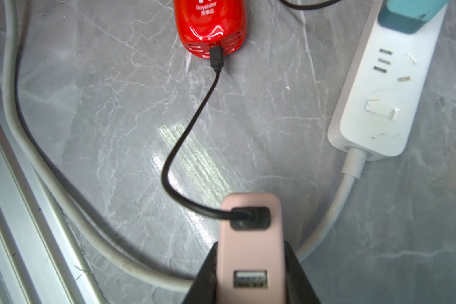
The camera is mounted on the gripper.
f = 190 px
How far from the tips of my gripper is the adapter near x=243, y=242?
Around 1.0in, I'd say.
